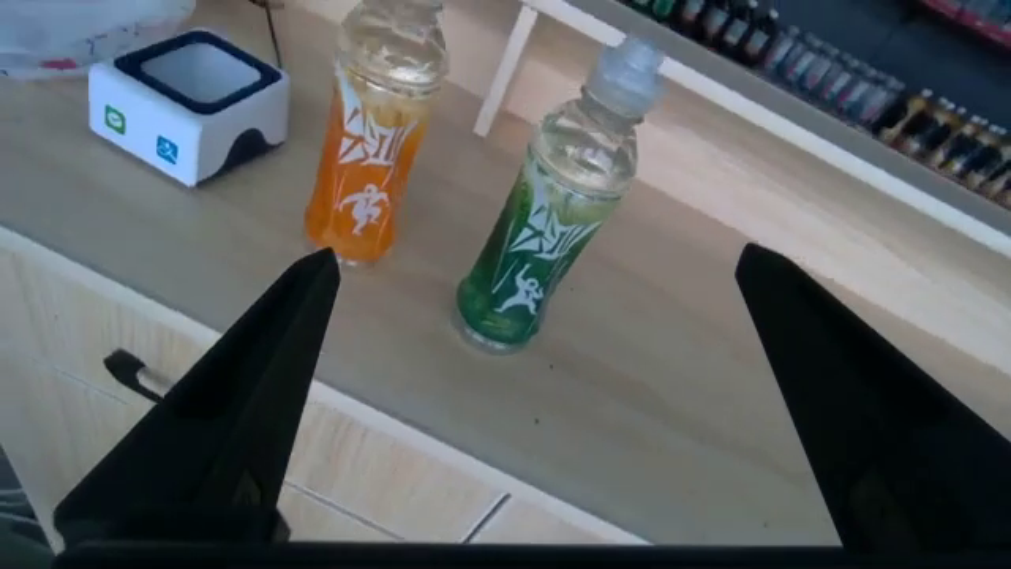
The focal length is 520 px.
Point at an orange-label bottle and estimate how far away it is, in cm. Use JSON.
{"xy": [376, 117], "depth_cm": 31.0}
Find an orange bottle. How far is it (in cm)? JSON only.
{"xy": [390, 46], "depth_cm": 28.7}
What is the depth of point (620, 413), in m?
0.428
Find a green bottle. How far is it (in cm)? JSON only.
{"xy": [577, 173], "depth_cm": 28.7}
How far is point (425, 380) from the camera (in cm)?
38.0
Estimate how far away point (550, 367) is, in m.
0.432
